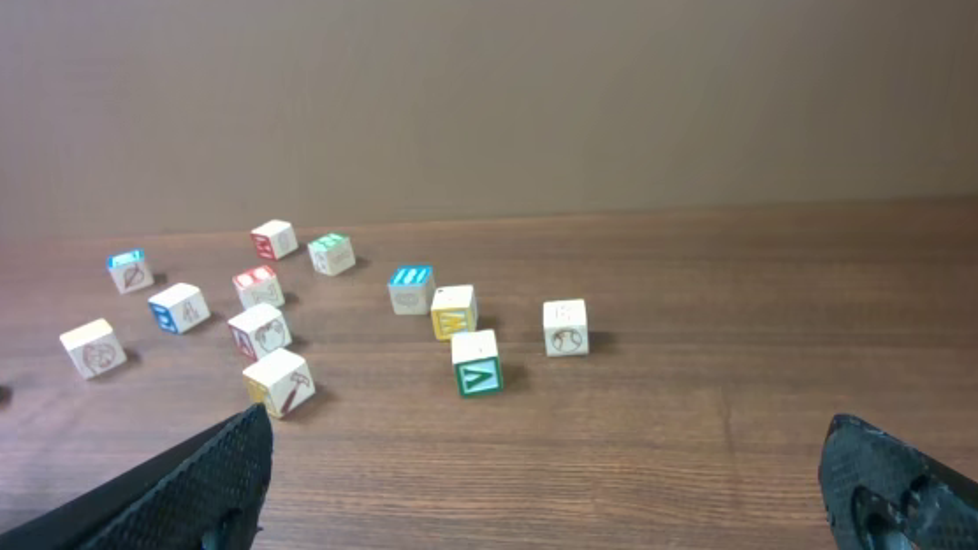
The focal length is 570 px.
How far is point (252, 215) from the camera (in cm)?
67.0
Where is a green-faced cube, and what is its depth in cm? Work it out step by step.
Location: (475, 362)
Edges: (471, 333), (481, 393)
Span in pixels = √((481 - 471)² + (393 - 333)²) = 61 px
Real span ≈ 4.0 cm
Depth = focal length × real span / span in pixels = 570 × 4.0 / 61 = 37.4 cm
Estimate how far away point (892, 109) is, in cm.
55.3
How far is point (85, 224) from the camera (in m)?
0.696
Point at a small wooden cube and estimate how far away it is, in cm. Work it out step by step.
Location: (280, 382)
Edges: (251, 399), (306, 368)
Span in pixels = √((306 - 251)² + (399 - 368)²) = 63 px
Real span ≈ 4.0 cm
Depth = focal length × real span / span in pixels = 570 × 4.0 / 63 = 36.2 cm
